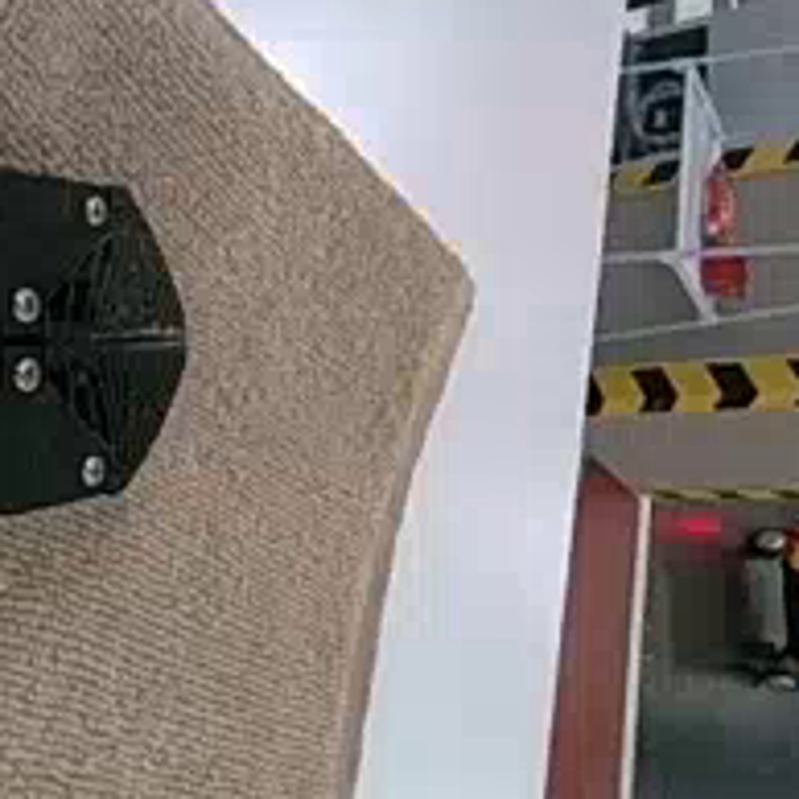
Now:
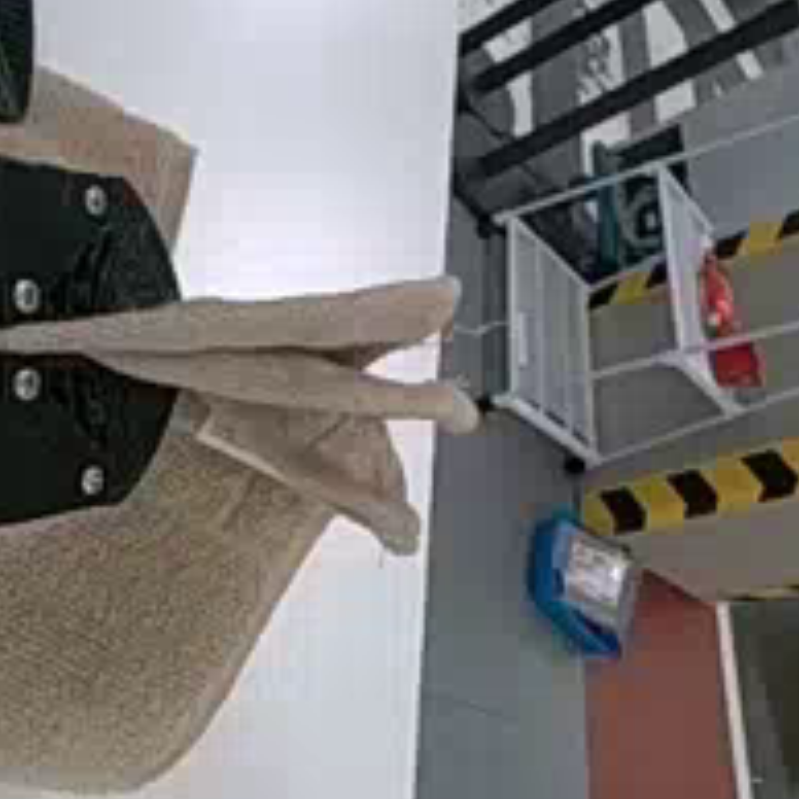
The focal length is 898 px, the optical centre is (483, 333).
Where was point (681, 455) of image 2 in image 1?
[651, 351]
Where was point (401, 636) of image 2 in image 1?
[570, 461]
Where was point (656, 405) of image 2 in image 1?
[637, 300]
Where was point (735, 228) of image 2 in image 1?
[745, 142]
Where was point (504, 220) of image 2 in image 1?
hidden
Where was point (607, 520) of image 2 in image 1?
hidden
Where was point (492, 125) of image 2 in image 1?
out of view
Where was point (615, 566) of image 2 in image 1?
hidden
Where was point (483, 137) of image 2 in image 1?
hidden
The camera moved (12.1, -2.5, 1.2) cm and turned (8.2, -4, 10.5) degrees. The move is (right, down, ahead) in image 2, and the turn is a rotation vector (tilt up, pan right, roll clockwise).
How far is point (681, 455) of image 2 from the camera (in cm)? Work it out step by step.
In image 1: (651, 351)
Lens distortion: small
With the camera's turn undone = (651, 351) rotated by (-8.2, 4, -10.5) degrees = (731, 444)
Disparity in x = 731 - 681 = 50 px
Pixels from centre = 731 - 483 = 248 px
Depth = (focal length · move right - pixels from centre · move ahead) / disparity = (898 · 12.1 - 248 · 1.2) / 50 = (10865.8 - 297.6) / 50 = 10568.2 / 50 = 211.4 cm
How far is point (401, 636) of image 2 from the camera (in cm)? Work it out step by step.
In image 1: (570, 461)
Lens distortion: small
With the camera's turn undone = (570, 461) rotated by (-8.2, 4, -10.5) degrees = (672, 572)
Disparity in x = 672 - 401 = 271 px
Pixels from centre = 672 - 483 = 189 px
Depth = (focal length · move right - pixels from centre · move ahead) / disparity = (898 · 12.1 - 189 · 1.2) / 271 = (10865.8 - 226.8) / 271 = 10639 / 271 = 39.3 cm
